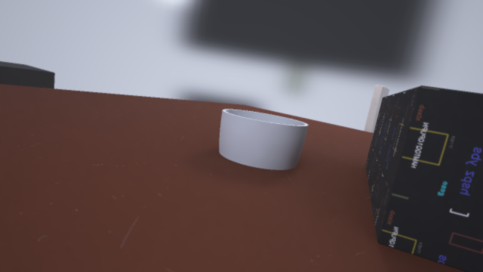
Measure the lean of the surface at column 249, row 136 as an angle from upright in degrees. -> Approx. 2 degrees.
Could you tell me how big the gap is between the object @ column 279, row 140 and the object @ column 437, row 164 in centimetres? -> Approx. 8 centimeters.
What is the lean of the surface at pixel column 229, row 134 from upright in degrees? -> Approx. 3 degrees.
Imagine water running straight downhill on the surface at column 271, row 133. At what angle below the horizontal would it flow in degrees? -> Approx. 89 degrees.
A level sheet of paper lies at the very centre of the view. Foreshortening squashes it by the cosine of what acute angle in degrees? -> Approx. 80 degrees.
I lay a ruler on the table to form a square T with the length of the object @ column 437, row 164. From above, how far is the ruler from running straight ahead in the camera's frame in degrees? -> Approx. 67 degrees.
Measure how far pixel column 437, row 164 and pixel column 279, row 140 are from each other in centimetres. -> Approx. 16 centimeters.
